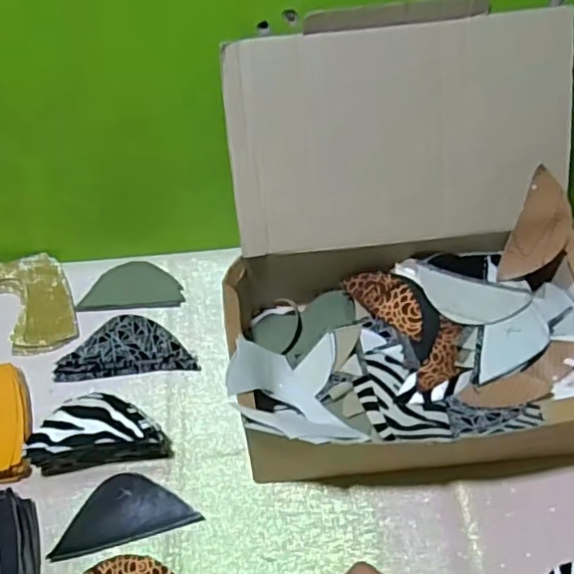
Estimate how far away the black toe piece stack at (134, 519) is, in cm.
57.2
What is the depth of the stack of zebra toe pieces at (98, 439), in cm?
58.3
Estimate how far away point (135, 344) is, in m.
0.669
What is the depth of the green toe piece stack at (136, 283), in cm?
72.6
